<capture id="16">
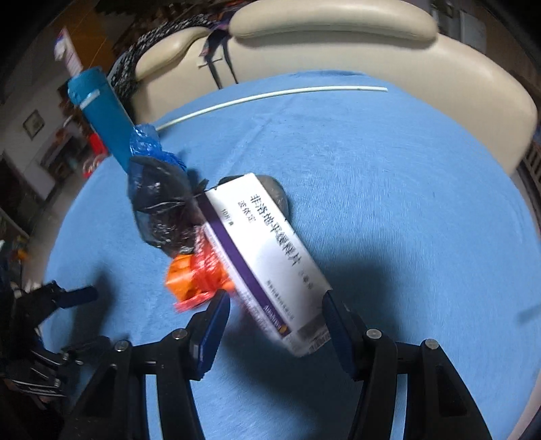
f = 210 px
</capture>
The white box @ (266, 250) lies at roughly 0.12 m from the camera.
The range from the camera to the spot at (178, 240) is 0.14 m.
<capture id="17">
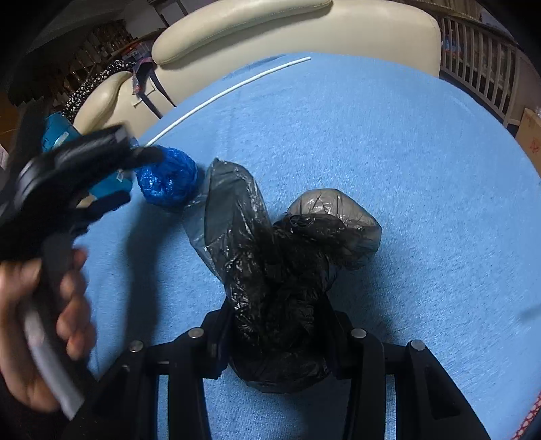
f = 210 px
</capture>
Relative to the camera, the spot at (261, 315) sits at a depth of 0.09 m.
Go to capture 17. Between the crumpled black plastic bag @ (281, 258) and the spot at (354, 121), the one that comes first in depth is the crumpled black plastic bag @ (281, 258).
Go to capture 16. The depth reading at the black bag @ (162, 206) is 0.12 m.
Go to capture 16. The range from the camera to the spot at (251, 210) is 0.12 m.
